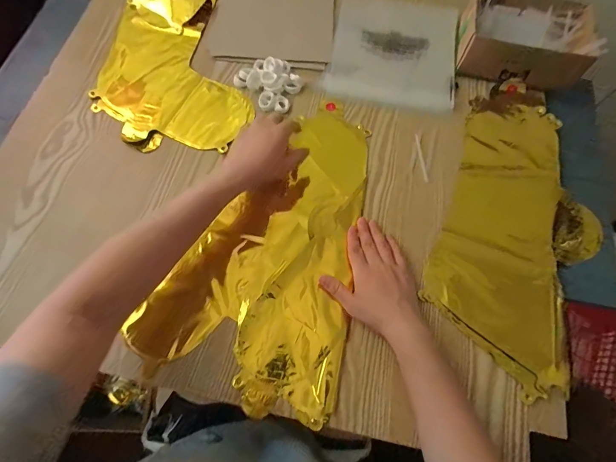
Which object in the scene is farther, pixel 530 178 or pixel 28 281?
pixel 530 178

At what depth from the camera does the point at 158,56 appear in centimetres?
55.0

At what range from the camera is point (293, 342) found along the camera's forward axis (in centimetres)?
39.1

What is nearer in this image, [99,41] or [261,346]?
[261,346]

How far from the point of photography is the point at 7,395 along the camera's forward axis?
222mm

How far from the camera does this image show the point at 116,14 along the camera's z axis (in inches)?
22.82

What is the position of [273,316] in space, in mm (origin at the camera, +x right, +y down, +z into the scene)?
(-42, 104, 401)

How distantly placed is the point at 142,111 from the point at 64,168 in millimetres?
139

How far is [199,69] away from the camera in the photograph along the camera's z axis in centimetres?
54.7

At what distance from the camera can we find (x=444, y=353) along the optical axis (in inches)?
15.28

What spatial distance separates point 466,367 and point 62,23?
2.927 ft

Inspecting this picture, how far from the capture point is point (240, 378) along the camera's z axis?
0.379 meters

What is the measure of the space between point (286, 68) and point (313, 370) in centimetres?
45.3

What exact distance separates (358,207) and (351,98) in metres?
0.199

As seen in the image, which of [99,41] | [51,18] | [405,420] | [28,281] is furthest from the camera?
[51,18]

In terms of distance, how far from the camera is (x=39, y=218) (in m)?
0.446

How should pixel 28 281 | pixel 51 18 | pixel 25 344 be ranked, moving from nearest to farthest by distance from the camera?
pixel 25 344, pixel 28 281, pixel 51 18

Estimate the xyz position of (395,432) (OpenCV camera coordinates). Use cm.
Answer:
(9.6, 22.0, 35.8)

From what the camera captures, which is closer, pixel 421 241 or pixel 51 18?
pixel 421 241

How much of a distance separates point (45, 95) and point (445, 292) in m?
0.664

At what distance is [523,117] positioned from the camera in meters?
0.525

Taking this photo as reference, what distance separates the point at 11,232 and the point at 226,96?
0.355 m

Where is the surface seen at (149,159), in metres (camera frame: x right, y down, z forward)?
(-0.233, -0.106, 0.483)
